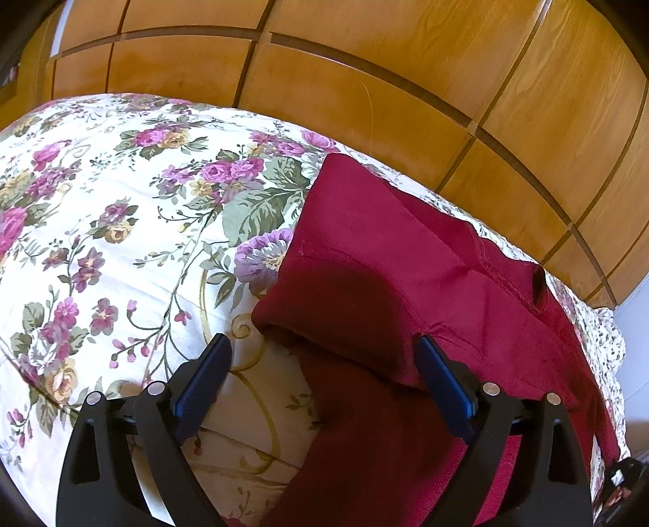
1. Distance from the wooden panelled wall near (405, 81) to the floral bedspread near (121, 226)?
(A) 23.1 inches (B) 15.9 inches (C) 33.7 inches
(B)
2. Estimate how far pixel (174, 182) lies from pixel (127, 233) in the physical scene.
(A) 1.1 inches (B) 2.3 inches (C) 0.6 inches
(B)
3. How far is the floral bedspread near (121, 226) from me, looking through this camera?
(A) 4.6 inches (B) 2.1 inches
(A)
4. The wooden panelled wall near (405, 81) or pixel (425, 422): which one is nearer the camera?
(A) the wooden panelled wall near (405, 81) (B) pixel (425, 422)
(B)
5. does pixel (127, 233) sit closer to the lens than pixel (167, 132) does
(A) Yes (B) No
(A)
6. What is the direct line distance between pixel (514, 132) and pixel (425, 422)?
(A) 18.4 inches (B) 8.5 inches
(A)
